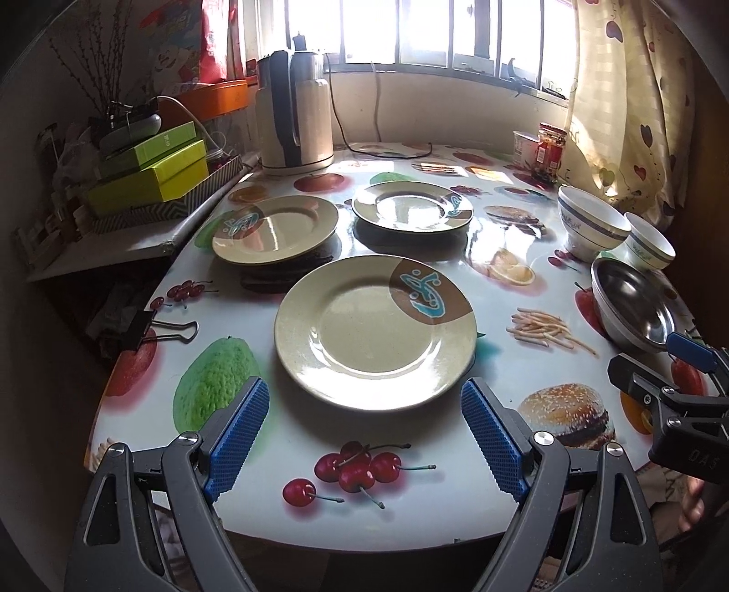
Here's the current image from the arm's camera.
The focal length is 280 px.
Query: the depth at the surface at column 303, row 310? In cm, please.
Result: Roughly 21.6 cm.
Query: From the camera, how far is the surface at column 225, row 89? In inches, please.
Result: 16.5 in, roughly.
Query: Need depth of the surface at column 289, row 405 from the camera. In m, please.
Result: Around 0.170 m.
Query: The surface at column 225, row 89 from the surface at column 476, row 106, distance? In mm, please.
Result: approx 633 mm
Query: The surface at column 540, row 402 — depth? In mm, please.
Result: I'd estimate 161 mm.
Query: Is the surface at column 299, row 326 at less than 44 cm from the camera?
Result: Yes.
